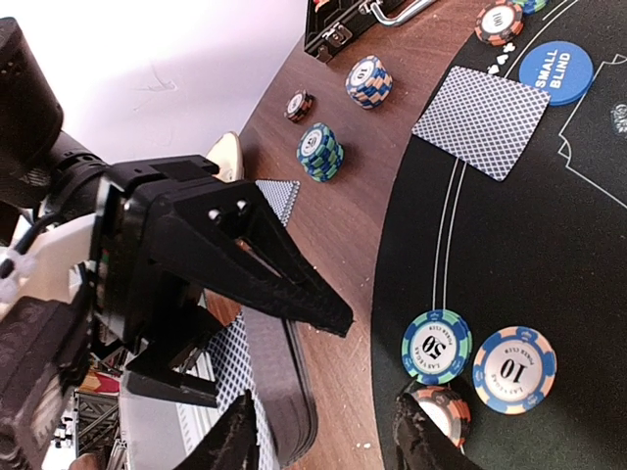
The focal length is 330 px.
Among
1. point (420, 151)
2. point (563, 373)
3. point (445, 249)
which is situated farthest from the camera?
point (420, 151)

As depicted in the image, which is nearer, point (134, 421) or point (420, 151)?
point (420, 151)

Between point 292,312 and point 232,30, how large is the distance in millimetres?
521

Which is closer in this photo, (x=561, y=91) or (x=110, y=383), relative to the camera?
(x=561, y=91)

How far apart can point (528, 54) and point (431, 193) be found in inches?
4.51

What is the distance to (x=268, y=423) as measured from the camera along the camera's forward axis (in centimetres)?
7.8

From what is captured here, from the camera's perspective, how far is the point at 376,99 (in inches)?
10.42

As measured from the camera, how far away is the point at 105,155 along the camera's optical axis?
1.609 feet

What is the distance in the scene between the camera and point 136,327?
0.126 m

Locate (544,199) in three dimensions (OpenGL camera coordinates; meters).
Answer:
(0.115, 0.017, -0.141)

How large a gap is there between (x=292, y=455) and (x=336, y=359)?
13.7 centimetres

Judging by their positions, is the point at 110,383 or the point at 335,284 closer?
the point at 335,284

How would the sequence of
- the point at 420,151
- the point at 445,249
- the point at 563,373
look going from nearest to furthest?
the point at 563,373, the point at 445,249, the point at 420,151

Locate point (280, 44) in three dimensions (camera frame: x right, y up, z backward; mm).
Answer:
(-64, 322, -507)

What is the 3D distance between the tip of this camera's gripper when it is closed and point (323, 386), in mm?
139

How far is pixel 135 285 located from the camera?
11.1 centimetres

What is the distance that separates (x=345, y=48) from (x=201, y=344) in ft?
1.124

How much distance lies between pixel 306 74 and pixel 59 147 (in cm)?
33.2

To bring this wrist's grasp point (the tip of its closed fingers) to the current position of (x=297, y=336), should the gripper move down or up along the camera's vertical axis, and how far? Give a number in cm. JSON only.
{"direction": "up", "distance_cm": 1.9}

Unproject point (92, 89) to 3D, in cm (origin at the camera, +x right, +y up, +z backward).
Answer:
(-36.7, 23.3, -42.2)

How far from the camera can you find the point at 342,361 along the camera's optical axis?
215 mm

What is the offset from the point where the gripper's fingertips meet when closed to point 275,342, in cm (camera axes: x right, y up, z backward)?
(-1.5, 2.1, -0.7)

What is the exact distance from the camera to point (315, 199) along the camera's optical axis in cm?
29.7

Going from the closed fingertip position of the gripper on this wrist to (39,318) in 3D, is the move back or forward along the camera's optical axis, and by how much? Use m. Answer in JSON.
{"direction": "back", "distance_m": 0.022}

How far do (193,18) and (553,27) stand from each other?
496mm

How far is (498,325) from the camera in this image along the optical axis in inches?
5.63

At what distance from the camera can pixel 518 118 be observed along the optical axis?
0.528 feet
